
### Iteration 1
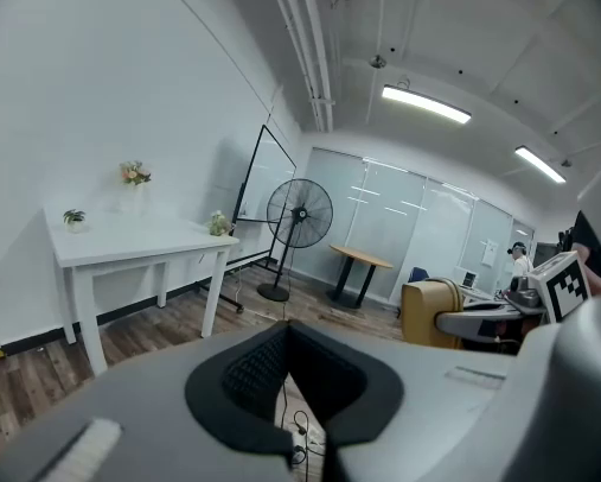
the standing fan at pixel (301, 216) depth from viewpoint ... 2.00 metres
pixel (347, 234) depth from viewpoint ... 3.23 metres
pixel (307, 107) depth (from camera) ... 3.13 metres
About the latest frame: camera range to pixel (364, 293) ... 2.66 metres
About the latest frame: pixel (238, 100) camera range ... 1.37 metres

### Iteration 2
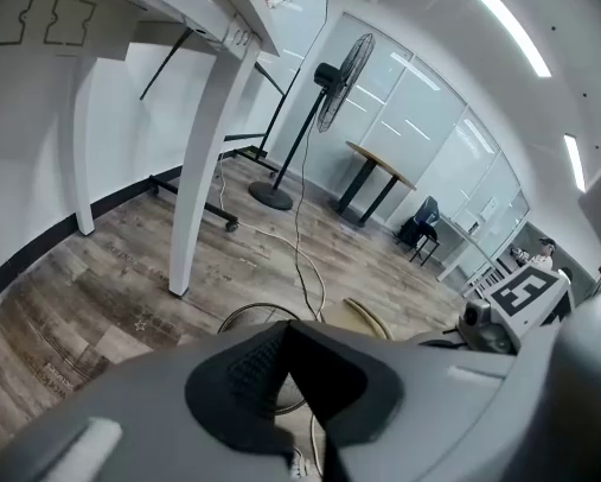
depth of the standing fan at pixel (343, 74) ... 0.91 metres
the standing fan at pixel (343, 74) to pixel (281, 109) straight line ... 1.52 metres
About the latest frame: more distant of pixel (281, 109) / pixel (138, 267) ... Pixel (281, 109)
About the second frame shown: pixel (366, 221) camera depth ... 2.57 metres
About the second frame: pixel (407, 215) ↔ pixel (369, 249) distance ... 1.69 metres
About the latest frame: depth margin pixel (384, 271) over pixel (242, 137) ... 0.46 metres
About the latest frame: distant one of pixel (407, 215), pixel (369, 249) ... Pixel (407, 215)
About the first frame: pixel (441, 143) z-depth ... 2.79 metres
